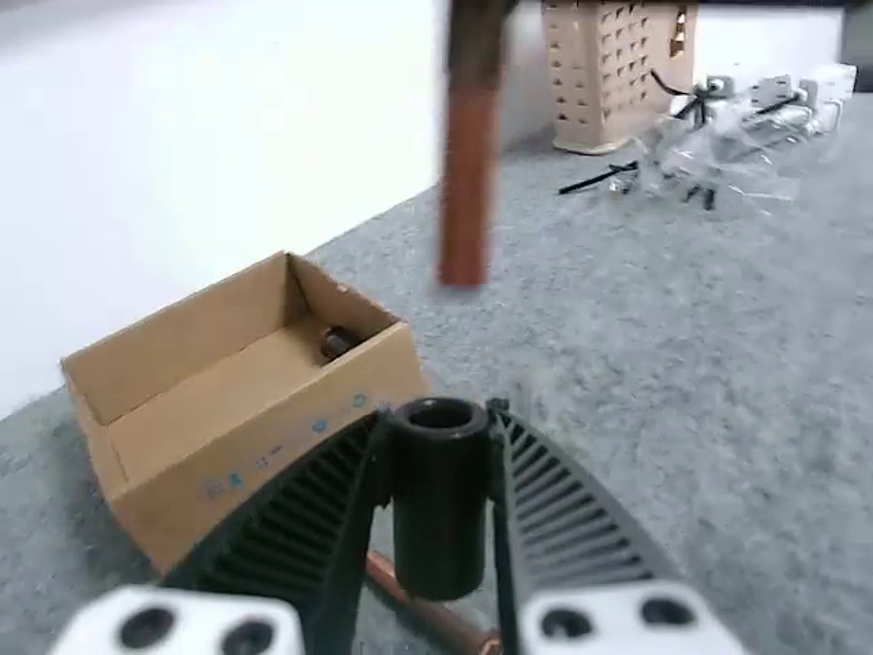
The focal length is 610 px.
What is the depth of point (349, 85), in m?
0.513
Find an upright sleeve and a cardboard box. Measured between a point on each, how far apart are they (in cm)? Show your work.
Upright sleeve: pixel (439, 519), depth ≈ 12.0 cm
Cardboard box: pixel (261, 452), depth ≈ 28.0 cm
Offset in the image plane ≈ 8.3 cm
Depth offset = 28.0 - 12.0 = 16.0 cm
Total distance = √(offset in the image plane² + depth offset²) = √(8.3² + 16.0²) = 18.0 cm
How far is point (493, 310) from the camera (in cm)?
39.4
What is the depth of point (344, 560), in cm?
9.3
